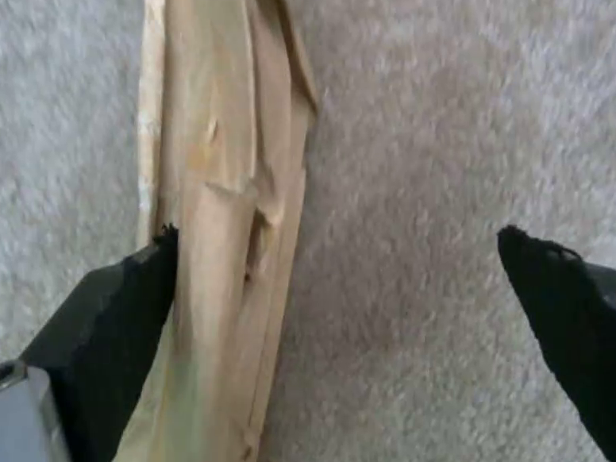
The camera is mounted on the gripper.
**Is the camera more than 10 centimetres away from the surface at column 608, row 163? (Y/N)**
Y

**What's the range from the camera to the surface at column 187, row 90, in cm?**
11.6 centimetres

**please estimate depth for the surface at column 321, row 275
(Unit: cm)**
16.4 centimetres

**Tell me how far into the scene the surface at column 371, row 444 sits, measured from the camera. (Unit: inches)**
6.3 inches

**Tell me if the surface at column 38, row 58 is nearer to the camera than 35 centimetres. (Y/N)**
Y

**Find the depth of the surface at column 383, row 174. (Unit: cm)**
16.7 centimetres

